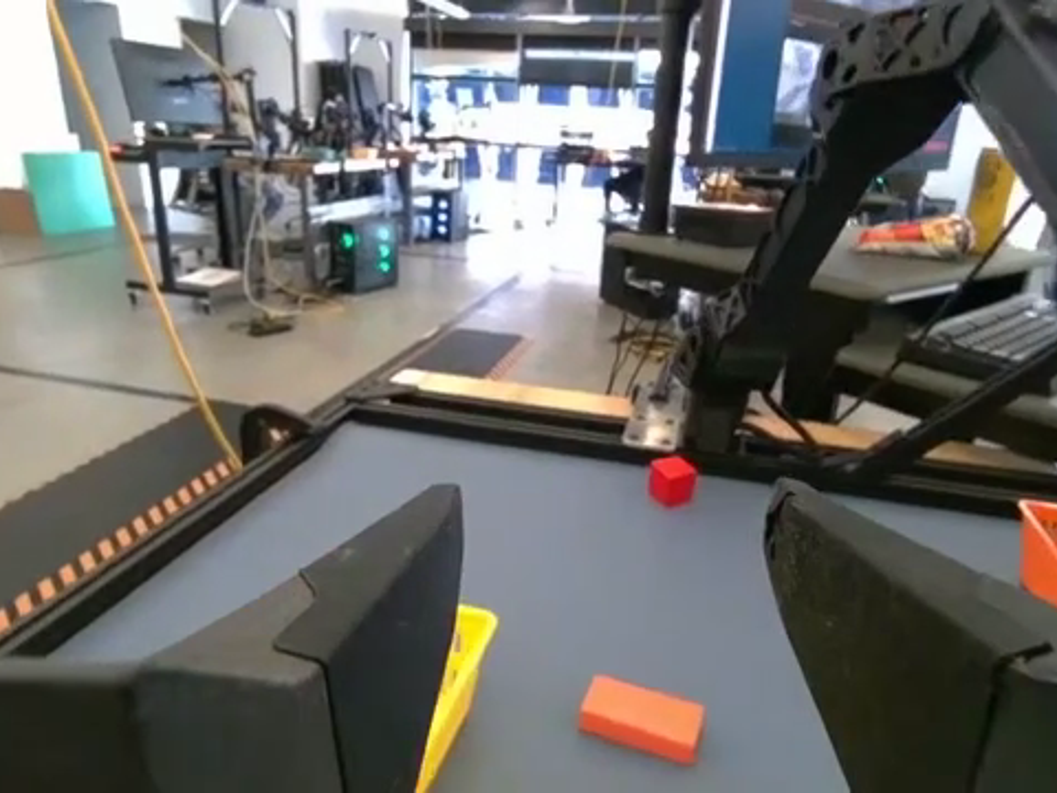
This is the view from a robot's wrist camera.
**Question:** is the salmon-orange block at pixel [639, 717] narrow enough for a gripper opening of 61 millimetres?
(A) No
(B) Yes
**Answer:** B

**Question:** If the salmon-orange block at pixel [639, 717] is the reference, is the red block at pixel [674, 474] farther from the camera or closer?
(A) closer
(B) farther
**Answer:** B

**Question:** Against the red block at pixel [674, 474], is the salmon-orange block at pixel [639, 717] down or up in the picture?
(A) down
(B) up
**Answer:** A

